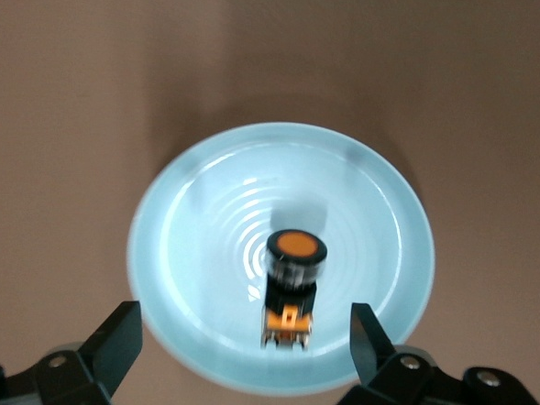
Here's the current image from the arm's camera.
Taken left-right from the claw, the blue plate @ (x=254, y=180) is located 0.002 metres to the right.
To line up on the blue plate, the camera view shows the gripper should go up.
